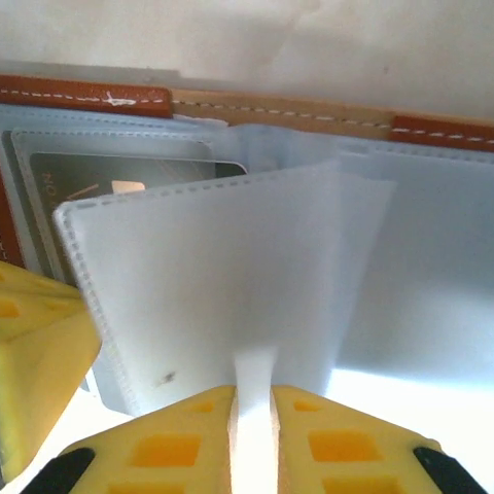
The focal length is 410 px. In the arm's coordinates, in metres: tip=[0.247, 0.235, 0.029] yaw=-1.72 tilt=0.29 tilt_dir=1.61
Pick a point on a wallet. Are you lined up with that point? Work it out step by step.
Wallet: at (291, 218)
Going straight down, the gripper lands at: (265, 375)
Error right in the image: about 0.004 m
Error up in the image: about 0.041 m
Image right, in the arm's axes = (cos(yaw), sin(yaw)) = (cos(-1.72), sin(-1.72)) = (-0.149, -0.989)
Image up, in the arm's axes = (-sin(yaw), cos(yaw)) = (0.989, -0.149)
Move = error right * image right + error up * image up = 0.004 * (-0.149, -0.989) + 0.041 * (0.989, -0.149) = (0.040, -0.010) m
New position = tip + move = (0.247, 0.235) + (0.040, -0.010) = (0.287, 0.225) m
Distance to move = sqrt(0.040^2 + (-0.010)^2) = 0.041 m
Lined up (within 0.02 m)? 0.041 >= 0.02, so no
